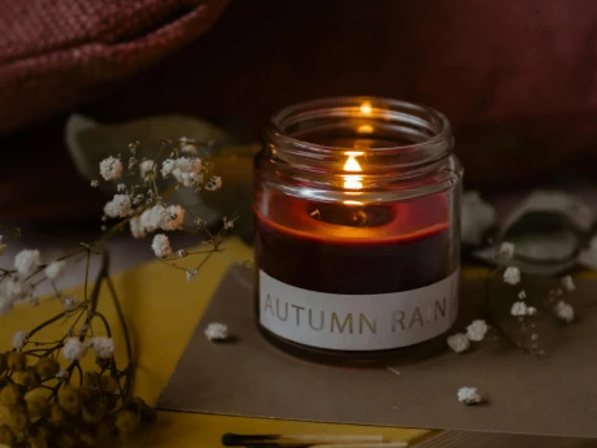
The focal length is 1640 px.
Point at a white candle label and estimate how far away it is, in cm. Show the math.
Location: (357, 314)
Edge pixels: (258, 314), (456, 317)
Apparent size = √((456 - 258)² + (317 - 314)²) = 198 px
Real size ≈ 6.6 cm
Depth = focal length × real size / apparent size = 1640 × 6.6 / 198 = 54.7 cm
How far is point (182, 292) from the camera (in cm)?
61.4
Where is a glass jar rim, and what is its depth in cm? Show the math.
Location: (356, 109)
Edge pixels: (265, 131), (452, 134)
Apparent size = √((452 - 265)² + (134 - 131)²) = 187 px
Real size ≈ 6.6 cm
Depth = focal length × real size / apparent size = 1640 × 6.6 / 187 = 57.9 cm
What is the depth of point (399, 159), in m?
0.55
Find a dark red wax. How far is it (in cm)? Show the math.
Location: (356, 246)
Edge pixels: (255, 243), (452, 246)
Apparent size = √((452 - 255)² + (246 - 243)²) = 197 px
Real size ≈ 6.6 cm
Depth = focal length × real size / apparent size = 1640 × 6.6 / 197 = 54.9 cm
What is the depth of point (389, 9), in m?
0.74
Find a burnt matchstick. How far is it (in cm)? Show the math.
Location: (297, 439)
Edge pixels: (221, 439), (384, 439)
Apparent size = 384 - 221 = 163 px
Real size ≈ 5.0 cm
Depth = focal length × real size / apparent size = 1640 × 5.0 / 163 = 50.3 cm
